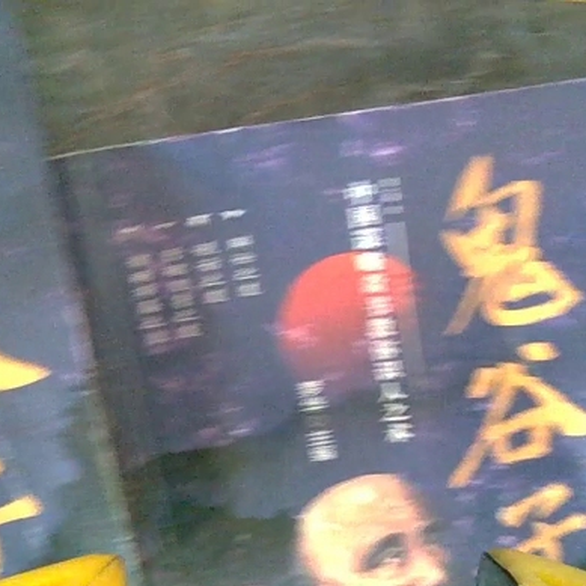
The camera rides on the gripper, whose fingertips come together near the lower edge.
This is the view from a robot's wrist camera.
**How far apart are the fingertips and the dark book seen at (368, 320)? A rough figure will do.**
Distance is 8 centimeters.

